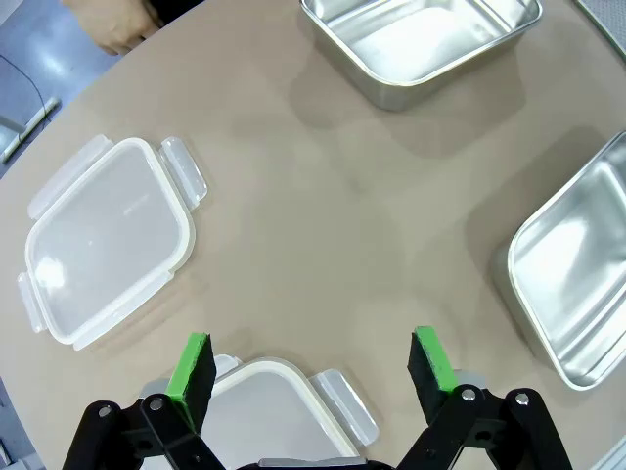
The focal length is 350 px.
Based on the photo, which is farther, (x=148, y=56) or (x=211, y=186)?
(x=148, y=56)

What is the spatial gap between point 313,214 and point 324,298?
0.061 meters

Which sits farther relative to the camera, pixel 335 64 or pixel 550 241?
pixel 335 64

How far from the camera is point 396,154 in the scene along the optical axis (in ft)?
0.849

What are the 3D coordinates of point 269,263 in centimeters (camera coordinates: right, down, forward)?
(-3.2, 1.7, 25.9)

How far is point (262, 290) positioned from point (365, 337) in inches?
3.23

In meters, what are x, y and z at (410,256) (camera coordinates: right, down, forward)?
(0.070, 0.011, 0.249)

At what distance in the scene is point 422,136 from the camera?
25.8 cm

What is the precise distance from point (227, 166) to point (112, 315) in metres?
0.155

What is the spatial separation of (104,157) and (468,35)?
1.147 feet

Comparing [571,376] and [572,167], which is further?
[572,167]

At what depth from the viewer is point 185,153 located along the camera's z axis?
0.275 m

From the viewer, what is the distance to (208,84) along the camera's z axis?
283 mm

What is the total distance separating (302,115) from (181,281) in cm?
16.2

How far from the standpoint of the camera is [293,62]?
10.92 inches

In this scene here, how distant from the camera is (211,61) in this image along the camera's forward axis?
28.7cm

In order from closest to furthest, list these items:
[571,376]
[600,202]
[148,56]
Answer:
[571,376] → [600,202] → [148,56]

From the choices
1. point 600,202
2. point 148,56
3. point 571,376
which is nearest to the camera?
point 571,376

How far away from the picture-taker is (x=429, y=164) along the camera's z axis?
0.837ft

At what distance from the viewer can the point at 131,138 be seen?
27.7cm

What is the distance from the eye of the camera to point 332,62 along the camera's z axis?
27.4 centimetres

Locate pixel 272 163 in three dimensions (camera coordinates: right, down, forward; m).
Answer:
(-0.031, -0.059, 0.268)

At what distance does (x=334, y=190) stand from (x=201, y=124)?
126 millimetres
